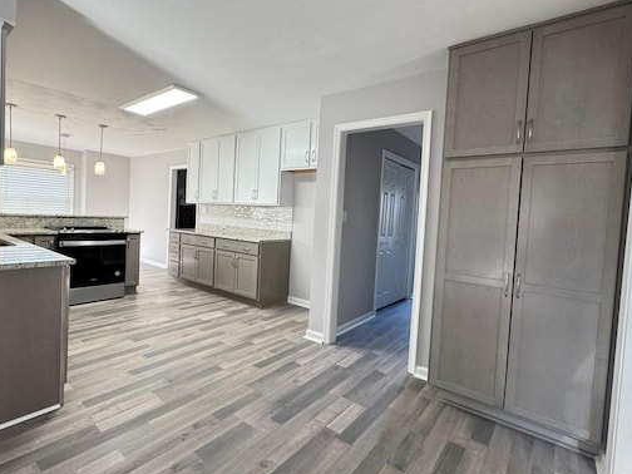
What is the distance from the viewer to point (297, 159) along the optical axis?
4287mm

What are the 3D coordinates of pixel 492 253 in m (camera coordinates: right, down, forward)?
(1.14, 0.11, 2.28)

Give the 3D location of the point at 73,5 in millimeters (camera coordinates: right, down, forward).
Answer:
(-1592, -1515, 2059)

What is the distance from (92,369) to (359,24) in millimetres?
3112

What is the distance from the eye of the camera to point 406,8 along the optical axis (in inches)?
77.4

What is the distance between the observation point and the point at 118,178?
753cm

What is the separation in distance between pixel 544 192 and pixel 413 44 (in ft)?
4.26

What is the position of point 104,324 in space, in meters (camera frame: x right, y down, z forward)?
(-2.23, 0.91, 3.42)

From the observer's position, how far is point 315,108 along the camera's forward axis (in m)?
3.79

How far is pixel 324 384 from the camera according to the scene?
102 inches

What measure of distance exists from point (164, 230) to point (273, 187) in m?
3.63

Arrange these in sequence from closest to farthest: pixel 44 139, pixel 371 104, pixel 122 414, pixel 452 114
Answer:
pixel 122 414, pixel 452 114, pixel 371 104, pixel 44 139

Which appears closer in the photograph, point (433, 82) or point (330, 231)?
point (433, 82)

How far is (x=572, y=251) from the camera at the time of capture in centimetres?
203

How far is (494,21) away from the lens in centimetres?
209

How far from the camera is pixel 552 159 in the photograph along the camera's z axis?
6.79 feet

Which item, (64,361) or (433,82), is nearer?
(64,361)

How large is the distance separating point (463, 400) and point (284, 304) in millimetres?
2769

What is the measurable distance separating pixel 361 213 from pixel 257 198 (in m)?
1.63

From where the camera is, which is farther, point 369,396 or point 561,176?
point 369,396

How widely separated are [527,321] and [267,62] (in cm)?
265

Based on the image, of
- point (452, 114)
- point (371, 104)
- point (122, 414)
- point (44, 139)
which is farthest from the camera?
point (44, 139)

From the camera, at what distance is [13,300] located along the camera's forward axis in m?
1.79
